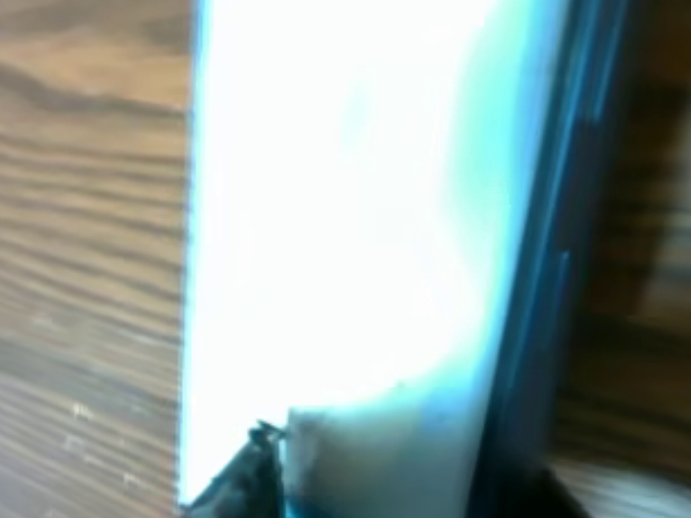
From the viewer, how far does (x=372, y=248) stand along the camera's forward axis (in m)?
0.094

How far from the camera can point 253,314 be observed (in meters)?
0.116

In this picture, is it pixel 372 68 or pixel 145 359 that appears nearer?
pixel 372 68

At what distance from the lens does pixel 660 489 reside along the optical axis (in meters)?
0.097

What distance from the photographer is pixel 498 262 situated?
0.286 feet

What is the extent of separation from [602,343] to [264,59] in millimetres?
61

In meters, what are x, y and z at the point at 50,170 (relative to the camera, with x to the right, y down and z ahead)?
(-0.062, -0.019, 0.158)

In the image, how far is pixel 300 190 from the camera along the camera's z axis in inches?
4.04

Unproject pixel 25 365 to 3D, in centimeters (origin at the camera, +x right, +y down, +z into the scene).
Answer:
(-7.7, 2.5, 18.5)

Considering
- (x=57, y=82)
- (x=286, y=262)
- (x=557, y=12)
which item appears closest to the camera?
(x=557, y=12)

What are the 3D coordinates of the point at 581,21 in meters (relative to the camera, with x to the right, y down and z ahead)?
(0.026, -0.026, 0.078)

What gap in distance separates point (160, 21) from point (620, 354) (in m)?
0.093

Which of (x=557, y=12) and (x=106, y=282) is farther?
(x=106, y=282)

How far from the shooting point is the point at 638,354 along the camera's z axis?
0.307 feet

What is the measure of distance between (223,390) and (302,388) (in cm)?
4.3

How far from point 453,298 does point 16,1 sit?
0.115 m

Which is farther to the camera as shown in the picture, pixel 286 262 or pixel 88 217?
pixel 88 217

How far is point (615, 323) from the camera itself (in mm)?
94

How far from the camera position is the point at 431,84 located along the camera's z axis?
3.40 inches

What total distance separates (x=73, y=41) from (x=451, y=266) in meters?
0.095

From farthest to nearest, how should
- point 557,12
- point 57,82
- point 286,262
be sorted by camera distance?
point 57,82 > point 286,262 > point 557,12

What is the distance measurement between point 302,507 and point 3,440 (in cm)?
14.0

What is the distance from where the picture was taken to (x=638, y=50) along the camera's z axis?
0.082 m
